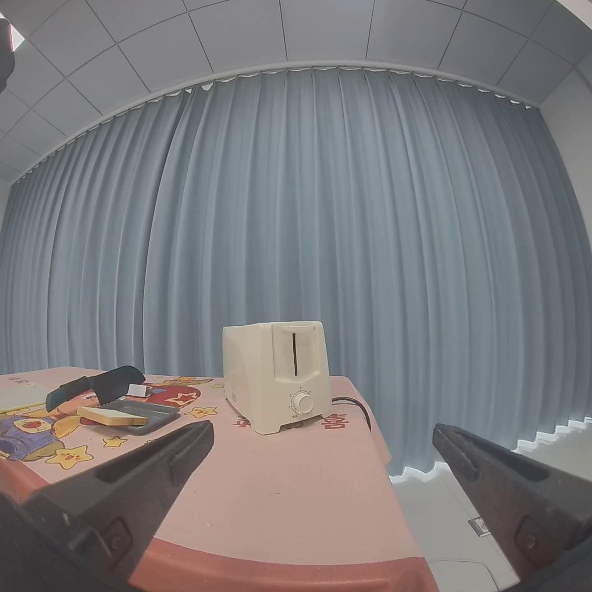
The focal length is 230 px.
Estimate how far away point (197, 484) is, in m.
0.19
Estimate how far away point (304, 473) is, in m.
0.22
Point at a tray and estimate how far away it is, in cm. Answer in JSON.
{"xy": [149, 411], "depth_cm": 34.9}
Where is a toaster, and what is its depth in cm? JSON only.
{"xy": [278, 375], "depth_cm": 33.2}
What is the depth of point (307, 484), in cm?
20.1
